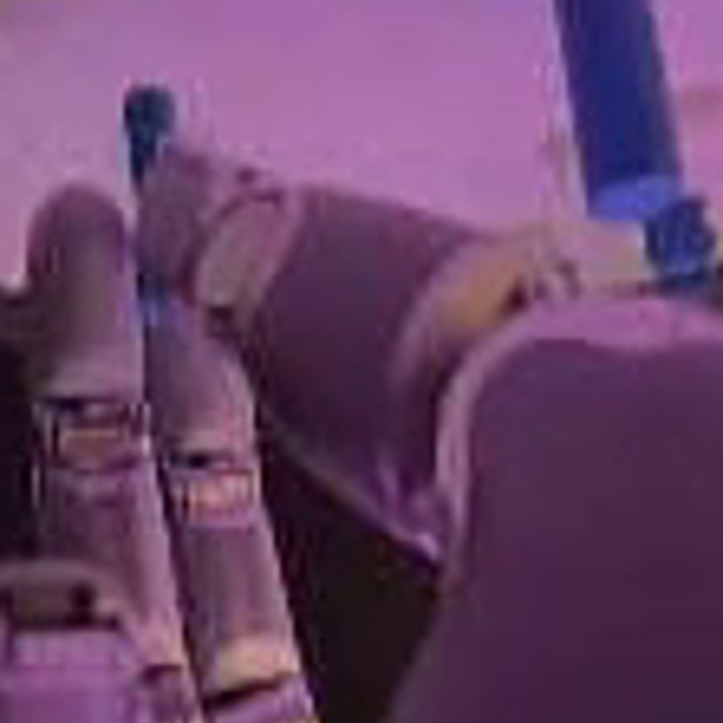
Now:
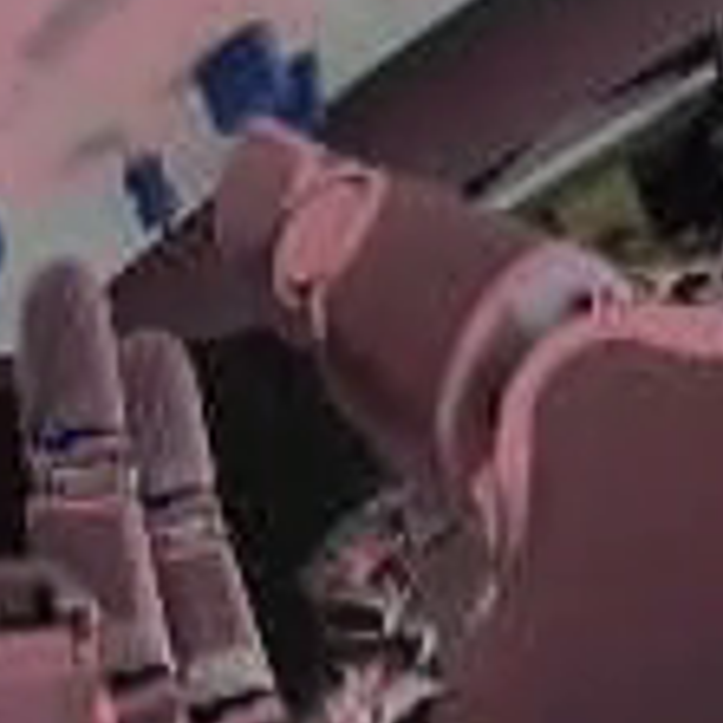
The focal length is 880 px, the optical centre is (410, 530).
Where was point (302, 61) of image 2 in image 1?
[712, 232]
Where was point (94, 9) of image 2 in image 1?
hidden
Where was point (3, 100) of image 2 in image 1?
[508, 172]
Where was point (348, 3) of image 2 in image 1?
out of view
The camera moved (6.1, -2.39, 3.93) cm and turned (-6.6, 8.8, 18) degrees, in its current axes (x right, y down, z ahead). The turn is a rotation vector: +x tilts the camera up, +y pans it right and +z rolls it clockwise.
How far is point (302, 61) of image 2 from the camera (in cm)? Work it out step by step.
Match in image 1: (712, 232)
Lens distortion: too large to triangulate
Estimated depth ≈ 25.8 cm
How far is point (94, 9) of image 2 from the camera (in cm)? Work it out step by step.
Match in image 1: hidden, so can't triangulate
Estimated depth ≈ 18.1 cm
